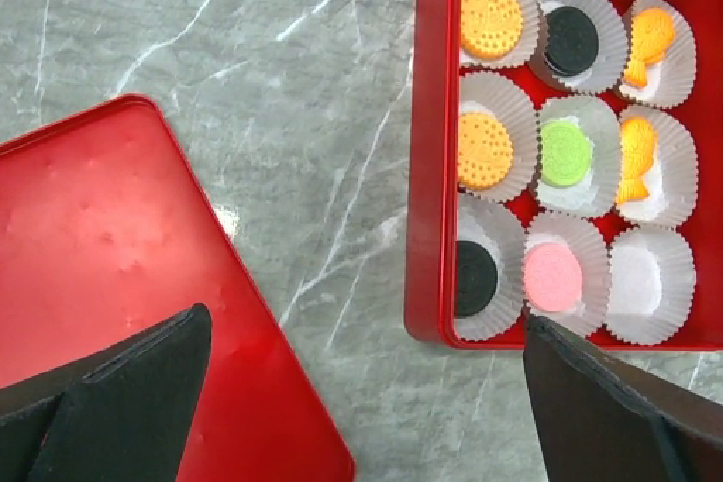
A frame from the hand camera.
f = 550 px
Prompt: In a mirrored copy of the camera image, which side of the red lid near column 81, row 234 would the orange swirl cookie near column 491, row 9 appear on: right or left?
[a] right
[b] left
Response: [b] left

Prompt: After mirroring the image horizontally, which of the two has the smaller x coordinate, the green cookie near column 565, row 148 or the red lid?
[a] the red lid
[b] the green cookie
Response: [b] the green cookie

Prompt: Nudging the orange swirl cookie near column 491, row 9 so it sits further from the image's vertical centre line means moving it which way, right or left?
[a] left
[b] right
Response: [b] right

